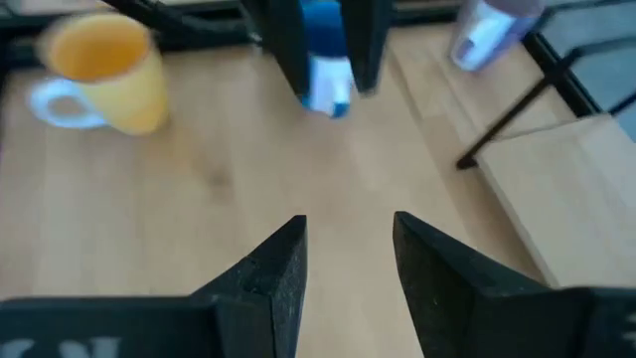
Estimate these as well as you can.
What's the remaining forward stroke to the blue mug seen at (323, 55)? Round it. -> That'd be 26 centimeters.
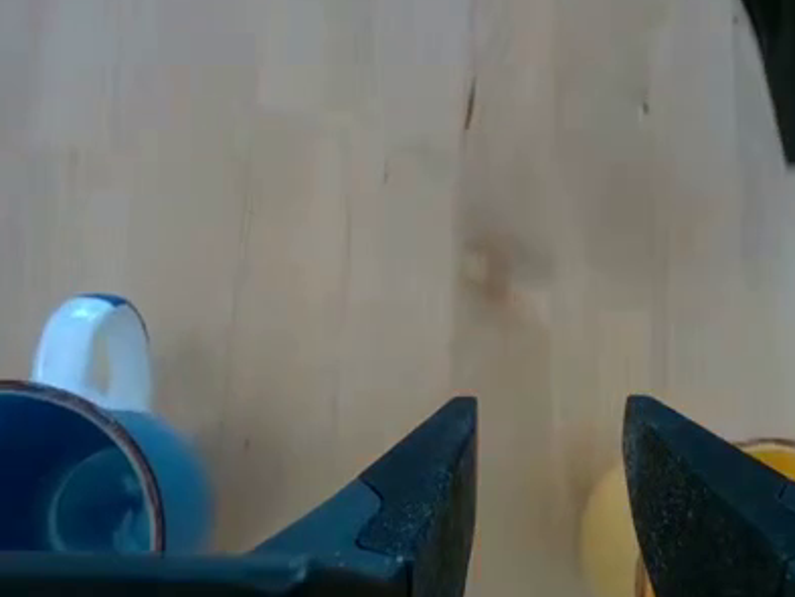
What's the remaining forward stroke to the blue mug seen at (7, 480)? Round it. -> That'd be 9 centimeters.
